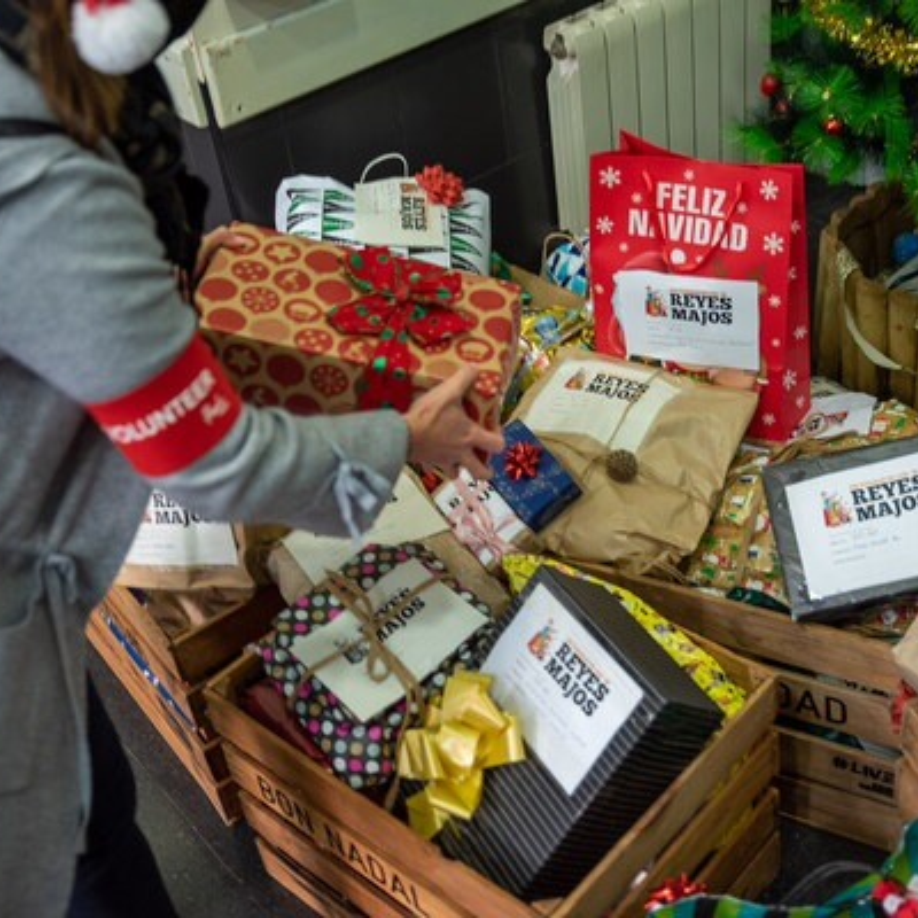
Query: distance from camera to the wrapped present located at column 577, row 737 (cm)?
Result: 192.7
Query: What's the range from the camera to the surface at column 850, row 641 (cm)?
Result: 209.5
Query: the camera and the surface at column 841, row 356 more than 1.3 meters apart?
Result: yes
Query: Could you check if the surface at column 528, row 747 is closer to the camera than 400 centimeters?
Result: yes
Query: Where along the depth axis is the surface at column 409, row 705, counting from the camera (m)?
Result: 2.032
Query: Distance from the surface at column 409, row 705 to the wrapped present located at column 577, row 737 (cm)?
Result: 20.5
